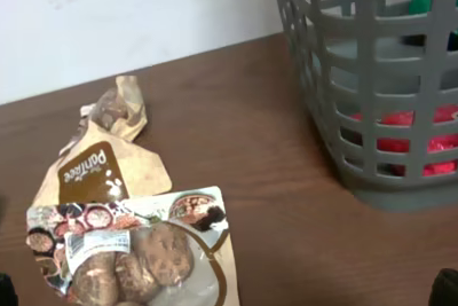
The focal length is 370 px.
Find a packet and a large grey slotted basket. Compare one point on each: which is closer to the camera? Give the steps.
Packet: at (139, 264), depth ≈ 25.7 cm
Large grey slotted basket: at (370, 76), depth ≈ 19.8 cm
Comparison: 19.8 < 25.7
Answer: large grey slotted basket
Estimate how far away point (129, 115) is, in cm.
44.0
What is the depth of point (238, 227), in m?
0.31
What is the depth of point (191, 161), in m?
0.40
